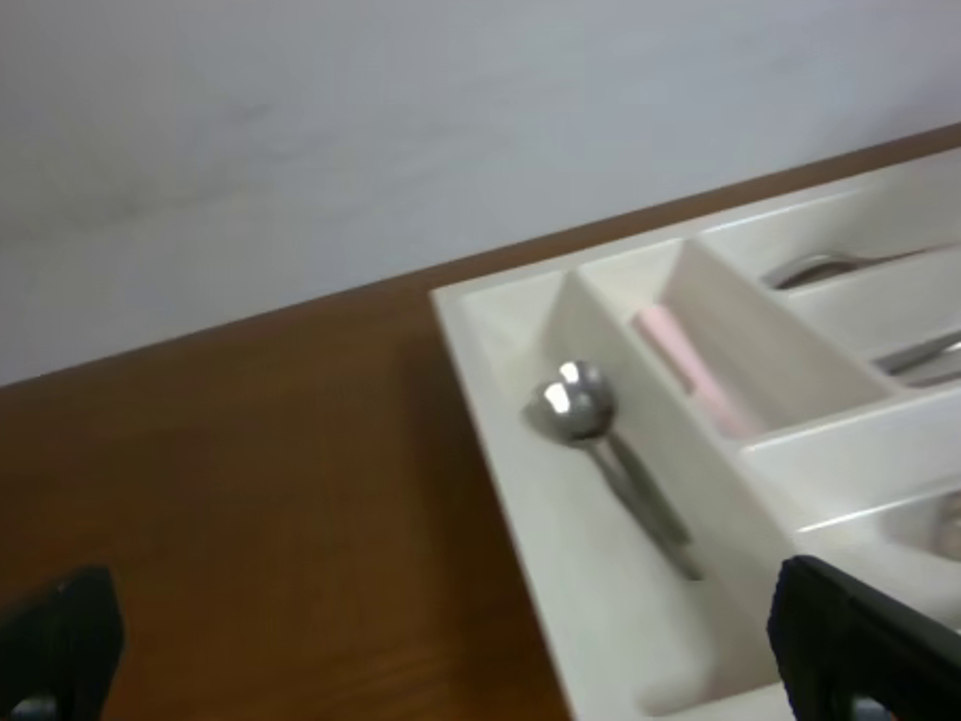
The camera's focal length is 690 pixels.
Input: left or right for the spoon at (x=572, y=405)
A) right B) left
Output: A)
Input: What is the remaining forward travel for the fingers to reach the spoon at (x=572, y=405)?
A) 15.9 centimeters B) 25.9 centimeters
Output: B)
